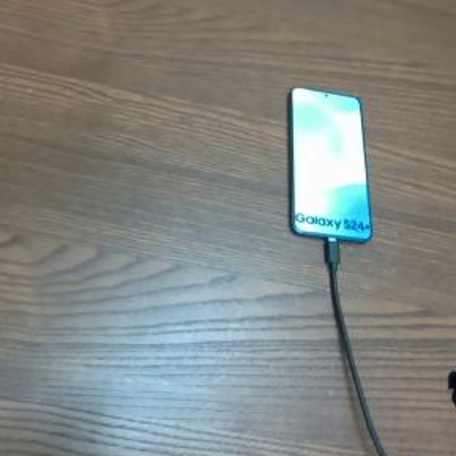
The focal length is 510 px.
How far away does the phone sit from the point where this was shot?
Answer:
18.3 inches
To pick up the phone, how wide is it across?
Answer:
2.9 inches
